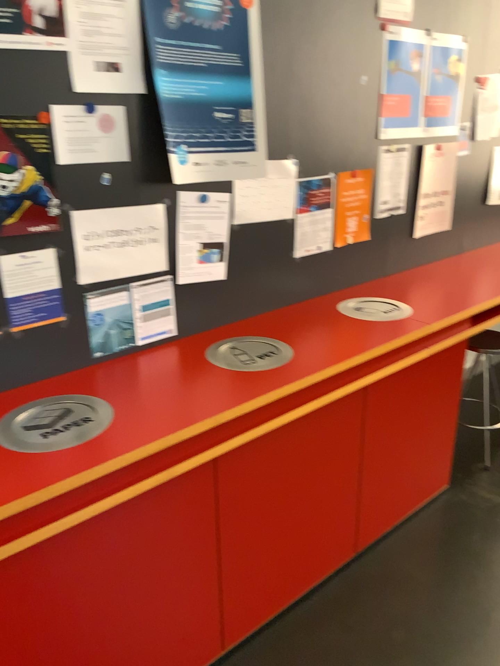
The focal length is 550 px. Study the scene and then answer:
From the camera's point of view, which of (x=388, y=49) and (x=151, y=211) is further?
(x=388, y=49)

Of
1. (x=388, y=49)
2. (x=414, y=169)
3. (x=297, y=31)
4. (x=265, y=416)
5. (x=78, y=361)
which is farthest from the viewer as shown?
(x=414, y=169)

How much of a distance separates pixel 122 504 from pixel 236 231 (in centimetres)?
101

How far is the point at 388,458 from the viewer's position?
2.07 meters

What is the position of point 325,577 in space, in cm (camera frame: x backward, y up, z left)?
(-200, -91, -28)

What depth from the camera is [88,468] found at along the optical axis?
1220mm

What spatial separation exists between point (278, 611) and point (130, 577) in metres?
0.70

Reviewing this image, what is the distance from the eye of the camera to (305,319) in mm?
2066

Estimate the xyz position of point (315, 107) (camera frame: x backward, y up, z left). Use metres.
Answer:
(-2.01, 0.80, -0.24)

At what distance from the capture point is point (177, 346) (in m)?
1.84

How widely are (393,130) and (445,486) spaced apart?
1583mm

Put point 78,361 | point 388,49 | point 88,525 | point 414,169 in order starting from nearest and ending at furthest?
point 88,525
point 78,361
point 388,49
point 414,169

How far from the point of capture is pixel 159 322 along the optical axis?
1817mm

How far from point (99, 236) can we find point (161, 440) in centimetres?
64

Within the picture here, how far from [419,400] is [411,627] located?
2.53 feet

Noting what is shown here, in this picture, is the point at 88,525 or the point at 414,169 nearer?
the point at 88,525

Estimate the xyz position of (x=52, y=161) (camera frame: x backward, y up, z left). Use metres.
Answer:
(-1.46, 0.43, 0.52)

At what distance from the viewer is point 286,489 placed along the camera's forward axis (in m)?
1.71

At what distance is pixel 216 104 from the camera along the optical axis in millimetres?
1734

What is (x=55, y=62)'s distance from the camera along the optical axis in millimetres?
1397

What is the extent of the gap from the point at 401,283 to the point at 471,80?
1.02 metres

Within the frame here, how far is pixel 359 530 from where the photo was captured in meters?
2.08
